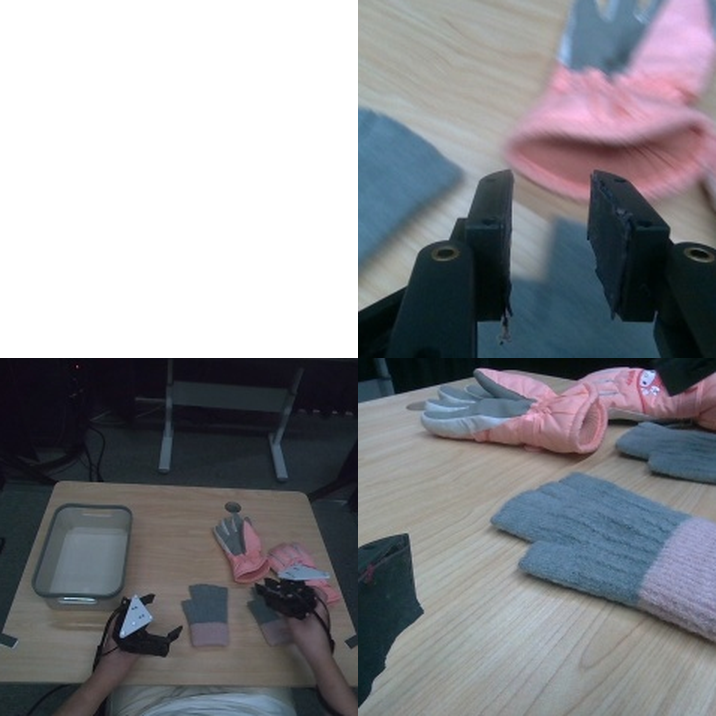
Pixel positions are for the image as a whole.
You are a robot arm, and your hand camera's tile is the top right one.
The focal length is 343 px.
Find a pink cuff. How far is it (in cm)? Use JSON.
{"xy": [565, 119], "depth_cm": 16.2}
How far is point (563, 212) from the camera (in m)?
0.187
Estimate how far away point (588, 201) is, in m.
0.190
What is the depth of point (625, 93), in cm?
17.2
